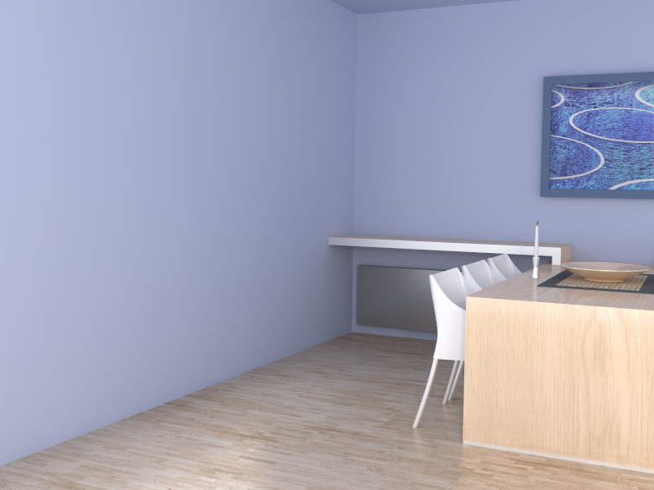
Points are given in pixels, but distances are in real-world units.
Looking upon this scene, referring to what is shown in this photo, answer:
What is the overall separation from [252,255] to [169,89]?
4.28ft

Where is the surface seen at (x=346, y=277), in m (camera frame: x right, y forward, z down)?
(0.17, 6.34, 0.27)

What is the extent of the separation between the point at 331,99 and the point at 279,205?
3.73ft

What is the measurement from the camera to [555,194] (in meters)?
5.55

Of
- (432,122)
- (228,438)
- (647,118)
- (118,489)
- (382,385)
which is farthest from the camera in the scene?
(432,122)

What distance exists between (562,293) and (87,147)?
2445 mm

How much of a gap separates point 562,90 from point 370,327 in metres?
2.49

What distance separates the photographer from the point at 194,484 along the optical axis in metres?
3.14

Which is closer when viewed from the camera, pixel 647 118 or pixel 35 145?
pixel 35 145

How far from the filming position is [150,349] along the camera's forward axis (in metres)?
4.17

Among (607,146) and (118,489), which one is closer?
(118,489)

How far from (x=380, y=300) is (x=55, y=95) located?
3.42m

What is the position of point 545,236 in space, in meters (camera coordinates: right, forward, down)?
(1.67, 5.67, -0.06)

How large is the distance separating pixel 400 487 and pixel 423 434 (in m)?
0.70

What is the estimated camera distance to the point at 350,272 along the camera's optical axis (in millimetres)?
6395

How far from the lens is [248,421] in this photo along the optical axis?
3.98 meters

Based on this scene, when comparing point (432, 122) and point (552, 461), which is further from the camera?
point (432, 122)

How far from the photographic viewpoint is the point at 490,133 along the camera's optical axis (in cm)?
582

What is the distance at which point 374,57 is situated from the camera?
245 inches

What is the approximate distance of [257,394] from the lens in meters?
4.49

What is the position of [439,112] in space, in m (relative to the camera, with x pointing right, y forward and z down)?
(0.91, 6.00, -1.07)

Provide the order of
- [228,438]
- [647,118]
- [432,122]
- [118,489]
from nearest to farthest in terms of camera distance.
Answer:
1. [118,489]
2. [228,438]
3. [647,118]
4. [432,122]

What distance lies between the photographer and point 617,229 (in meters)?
5.42
